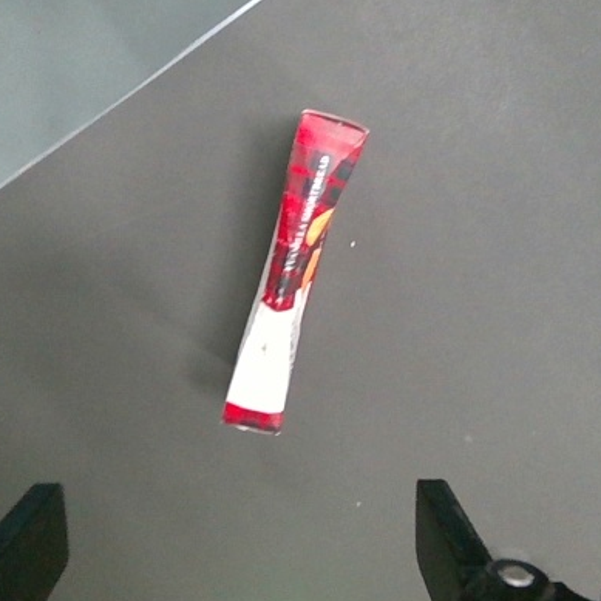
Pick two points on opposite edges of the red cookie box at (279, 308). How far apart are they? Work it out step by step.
Actual span ~ 21.3 cm
Edges: (244, 428), (337, 117)
Span in the image = sqrt((337 - 244)**2 + (428 - 117)**2) = 325 px
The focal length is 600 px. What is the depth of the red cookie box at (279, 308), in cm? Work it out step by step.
Distance = focal length * actual span / span in the image = 600 * 21.3 / 325 = 39.3 cm
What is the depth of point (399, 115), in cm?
44.9
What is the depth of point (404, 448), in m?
0.523
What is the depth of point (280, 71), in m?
0.442
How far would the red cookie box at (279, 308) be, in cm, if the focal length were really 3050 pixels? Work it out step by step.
Distance = focal length * actual span / span in the image = 3050 * 21.3 / 325 = 199.9 cm
